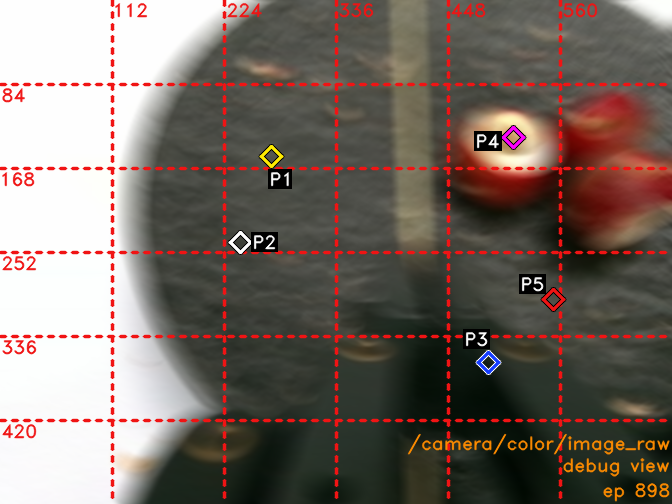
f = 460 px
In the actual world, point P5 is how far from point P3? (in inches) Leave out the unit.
3.1
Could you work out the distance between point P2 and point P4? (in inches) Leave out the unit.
3.6
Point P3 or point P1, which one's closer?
point P3
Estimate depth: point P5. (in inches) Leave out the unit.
5.2
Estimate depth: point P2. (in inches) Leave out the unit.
5.3
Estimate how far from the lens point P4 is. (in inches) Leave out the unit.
5.6
